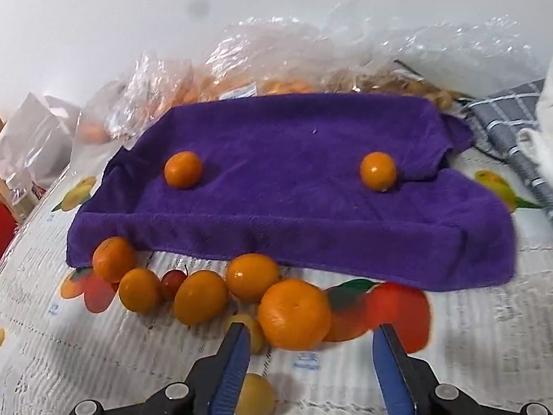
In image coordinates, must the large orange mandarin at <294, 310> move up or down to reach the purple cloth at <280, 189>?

Up

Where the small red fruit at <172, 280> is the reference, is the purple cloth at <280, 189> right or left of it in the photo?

Right

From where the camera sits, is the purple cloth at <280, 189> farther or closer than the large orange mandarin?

Farther

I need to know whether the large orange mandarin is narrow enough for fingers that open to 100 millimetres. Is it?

Yes

